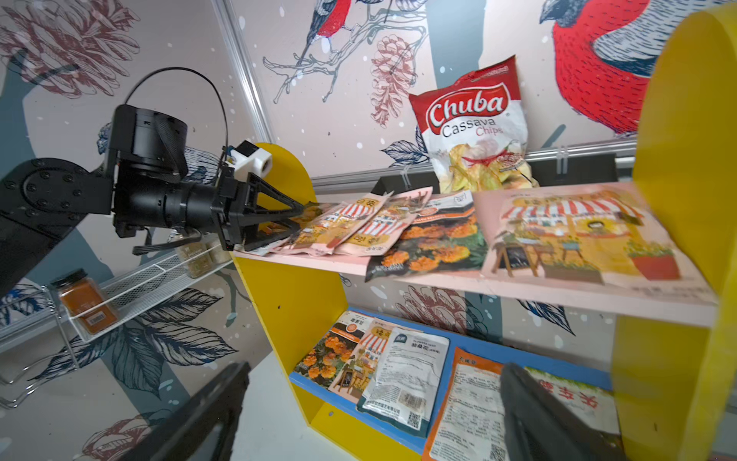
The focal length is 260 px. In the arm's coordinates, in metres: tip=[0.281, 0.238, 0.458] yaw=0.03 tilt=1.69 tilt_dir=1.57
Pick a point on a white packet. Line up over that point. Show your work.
White packet: at (400, 392)
Where the gripper would land: (391, 460)
Gap right in the image ~ -0.008 m, after correcting for the viewing angle (in raw pixels, the point is right of the landing spot)
Gap up in the image ~ 0.227 m
Image right, in the arm's axes = (cos(yaw), sin(yaw)) = (cos(0.03), sin(0.03)) = (1.000, 0.030)
Image up, in the arm's axes = (-sin(yaw), cos(yaw)) = (-0.030, 1.000)
Move = gap right * image right + gap up * image up = -0.008 * (1.000, 0.030) + 0.227 * (-0.030, 1.000) = (-0.015, 0.227) m
Target = tip + move = (0.281, 0.238) + (-0.015, 0.227) = (0.266, 0.465) m
Length of the move = sqrt((-0.015)**2 + 0.227**2) = 0.227 m
Lined up before the move (within 0.02 m)? 0.227 >= 0.02, so no
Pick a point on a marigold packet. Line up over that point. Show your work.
Marigold packet: at (372, 241)
Where the gripper would land: (391, 460)
Gap right in the image ~ -0.004 m
Gap up in the image ~ 0.199 m
Image right, in the arm's axes = (cos(yaw), sin(yaw)) = (cos(0.03), sin(0.03)) = (1.000, 0.030)
Image up, in the arm's axes = (-sin(yaw), cos(yaw)) = (-0.030, 1.000)
Move = gap right * image right + gap up * image up = -0.004 * (1.000, 0.030) + 0.199 * (-0.030, 1.000) = (-0.010, 0.199) m
Target = tip + move = (0.281, 0.238) + (-0.010, 0.199) = (0.271, 0.437) m
Length of the move = sqrt((-0.010)**2 + 0.199**2) = 0.199 m
Lined up before the move (within 0.02 m)? 0.199 >= 0.02, so no
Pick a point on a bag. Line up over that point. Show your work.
Bag: at (469, 116)
Where the gripper would land: (391, 460)
Gap right in the image ~ 0.177 m
Gap up in the image ~ 0.386 m
Image right, in the arm's axes = (cos(yaw), sin(yaw)) = (cos(0.03), sin(0.03)) = (1.000, 0.030)
Image up, in the arm's axes = (-sin(yaw), cos(yaw)) = (-0.030, 1.000)
Move = gap right * image right + gap up * image up = 0.177 * (1.000, 0.030) + 0.386 * (-0.030, 1.000) = (0.165, 0.391) m
Target = tip + move = (0.281, 0.238) + (0.165, 0.391) = (0.446, 0.629) m
Length of the move = sqrt(0.165**2 + 0.391**2) = 0.424 m
Lined up before the move (within 0.02 m)? 0.424 >= 0.02, so no
